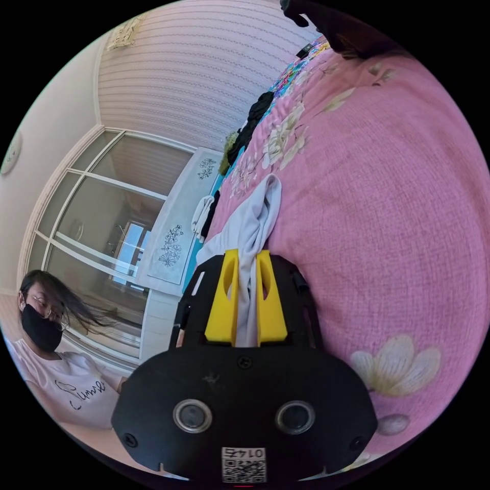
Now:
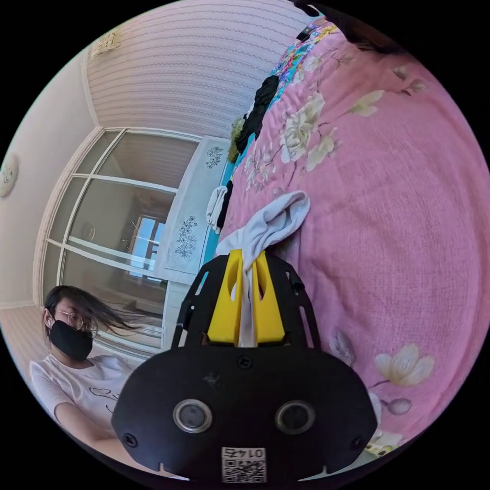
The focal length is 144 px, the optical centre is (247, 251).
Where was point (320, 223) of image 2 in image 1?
[287, 214]
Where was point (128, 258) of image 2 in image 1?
[113, 262]
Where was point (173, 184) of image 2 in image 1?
[164, 191]
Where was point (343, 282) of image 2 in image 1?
[306, 267]
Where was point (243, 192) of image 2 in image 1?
[227, 200]
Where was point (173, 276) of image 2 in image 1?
[155, 285]
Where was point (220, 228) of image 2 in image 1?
[204, 237]
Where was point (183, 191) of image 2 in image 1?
[172, 199]
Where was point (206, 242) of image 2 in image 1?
[191, 251]
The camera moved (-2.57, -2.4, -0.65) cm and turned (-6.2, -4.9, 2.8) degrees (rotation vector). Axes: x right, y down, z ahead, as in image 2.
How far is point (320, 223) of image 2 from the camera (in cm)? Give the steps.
Match in image 1: (287, 214)
Lens distortion: too large to triangulate
Estimated depth ~ 12.7 cm
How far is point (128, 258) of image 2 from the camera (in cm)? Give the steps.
Match in image 1: (113, 262)
Lens distortion: too large to triangulate
Estimated depth ~ 112.5 cm
